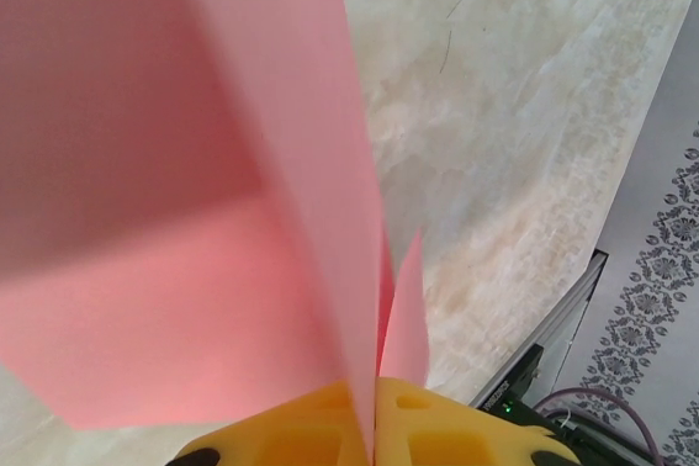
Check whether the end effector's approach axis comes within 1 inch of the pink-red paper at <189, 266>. no
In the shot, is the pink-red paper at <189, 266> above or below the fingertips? above
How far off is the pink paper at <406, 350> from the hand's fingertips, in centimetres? approximately 15.0 centimetres
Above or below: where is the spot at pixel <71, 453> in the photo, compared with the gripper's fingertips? below
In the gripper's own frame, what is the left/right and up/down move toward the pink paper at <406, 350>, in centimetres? right by 1.5 centimetres, then down by 9.0 centimetres
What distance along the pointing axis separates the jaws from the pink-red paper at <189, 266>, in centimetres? approximately 2.2 centimetres
